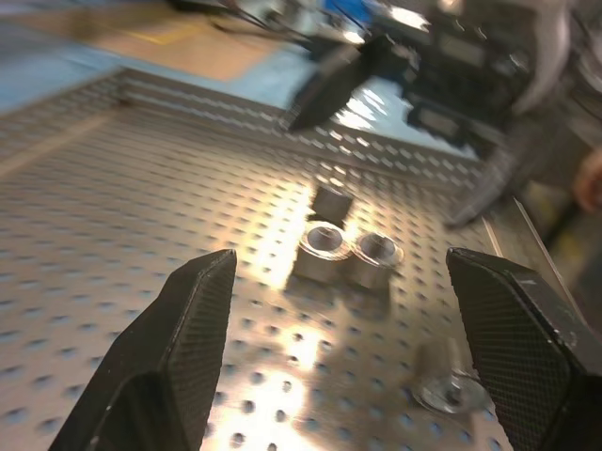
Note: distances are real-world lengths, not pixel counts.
How far is the point at (205, 149) to the point at (517, 396)?
roughly 33.1 centimetres
does the point at (388, 316) exceed 10 centimetres in distance from the camera
Yes.
How much greater is the camera distance to the point at (251, 139) than to the point at (517, 396)?
My estimate is 31.9 centimetres.
Range to the point at (228, 106)?
It's 38.6 centimetres away.
depth from camera for the point at (97, 113)
Approximately 36.1 centimetres.
